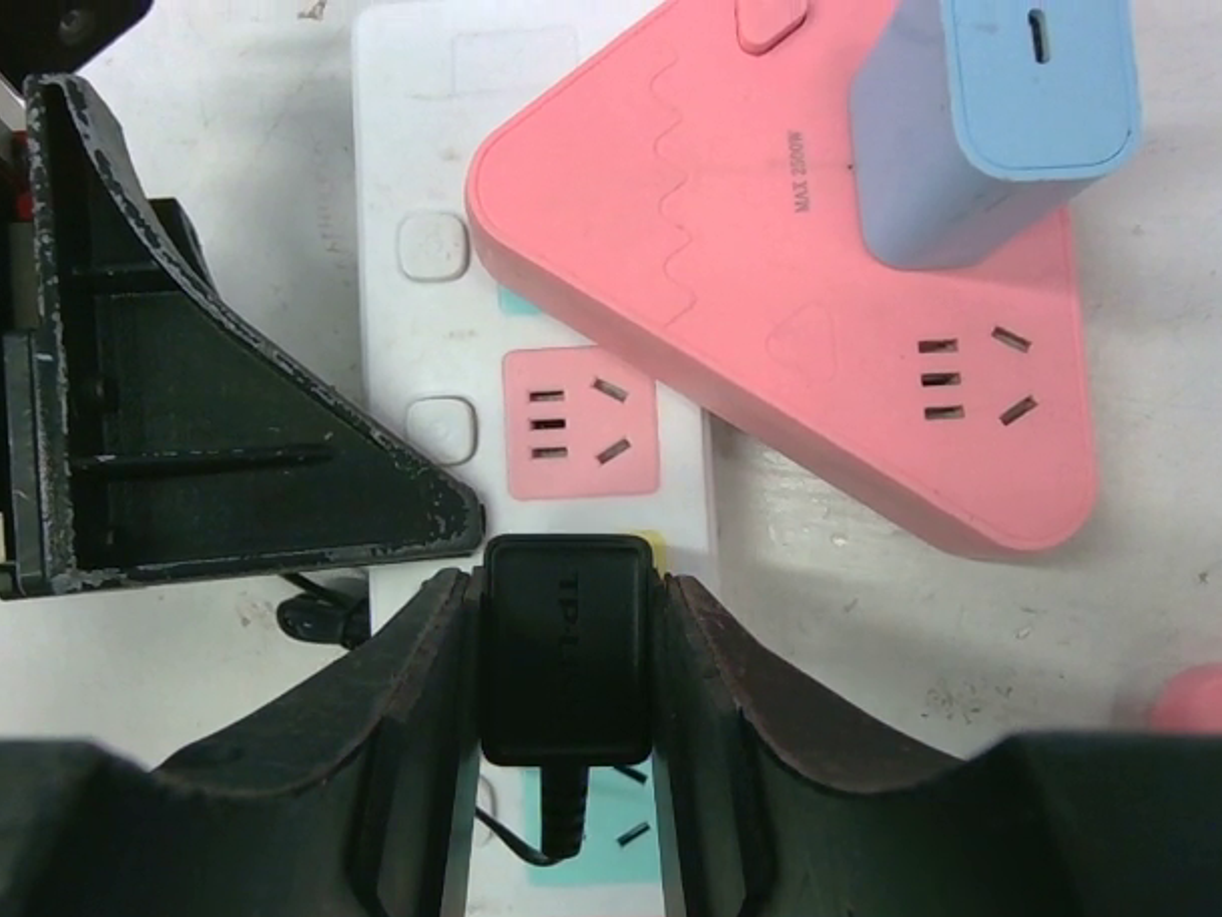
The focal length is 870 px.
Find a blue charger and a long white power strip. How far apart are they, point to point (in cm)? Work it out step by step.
Blue charger: at (994, 89), depth ≈ 12.4 cm
Long white power strip: at (556, 430), depth ≈ 19.7 cm
Gap in the image plane ≈ 7.9 cm
Depth gap = 19.7 - 12.4 = 7.3 cm
Total distance = √(gap in the image plane² + depth gap²) = √(7.9² + 7.3²) = 10.8 cm
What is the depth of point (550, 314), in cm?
19.3
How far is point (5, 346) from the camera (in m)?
0.159
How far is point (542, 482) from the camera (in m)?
0.196
